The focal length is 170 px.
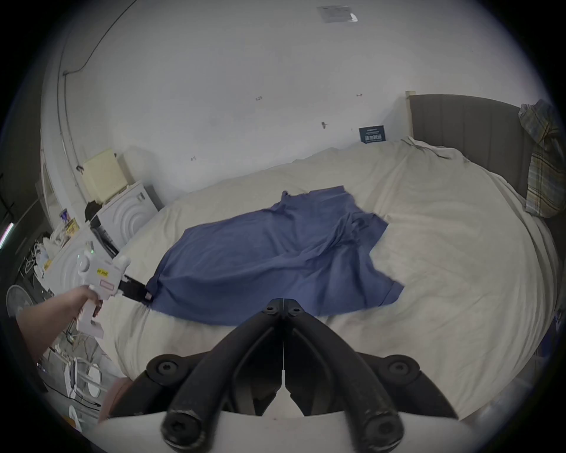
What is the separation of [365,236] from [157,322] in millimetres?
506

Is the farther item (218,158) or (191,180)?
(191,180)

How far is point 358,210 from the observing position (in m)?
0.354

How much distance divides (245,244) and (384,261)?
1.061 ft

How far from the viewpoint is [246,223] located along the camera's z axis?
505mm

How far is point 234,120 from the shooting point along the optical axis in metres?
0.938

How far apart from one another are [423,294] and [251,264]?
33.1 cm

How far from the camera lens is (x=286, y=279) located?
0.967 feet

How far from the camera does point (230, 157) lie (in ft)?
3.607

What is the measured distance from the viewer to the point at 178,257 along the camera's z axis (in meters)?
0.469

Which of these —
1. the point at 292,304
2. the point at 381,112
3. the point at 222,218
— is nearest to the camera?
the point at 292,304

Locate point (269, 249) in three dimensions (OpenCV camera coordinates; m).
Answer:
(-0.029, 0.051, 0.373)

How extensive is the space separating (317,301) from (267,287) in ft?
0.319

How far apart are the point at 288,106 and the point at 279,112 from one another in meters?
0.069

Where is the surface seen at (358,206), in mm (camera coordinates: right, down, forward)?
(178, -47, 368)

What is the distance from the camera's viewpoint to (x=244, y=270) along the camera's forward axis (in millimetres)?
336

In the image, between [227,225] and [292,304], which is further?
[227,225]

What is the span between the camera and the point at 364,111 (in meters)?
0.804

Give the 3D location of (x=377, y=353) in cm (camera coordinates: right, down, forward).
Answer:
(12.3, 16.5, 15.5)

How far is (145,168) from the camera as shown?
120.3 cm

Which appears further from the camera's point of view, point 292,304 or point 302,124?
point 302,124

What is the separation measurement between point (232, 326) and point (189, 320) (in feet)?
0.360

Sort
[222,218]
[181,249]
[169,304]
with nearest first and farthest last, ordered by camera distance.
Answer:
[169,304] < [181,249] < [222,218]
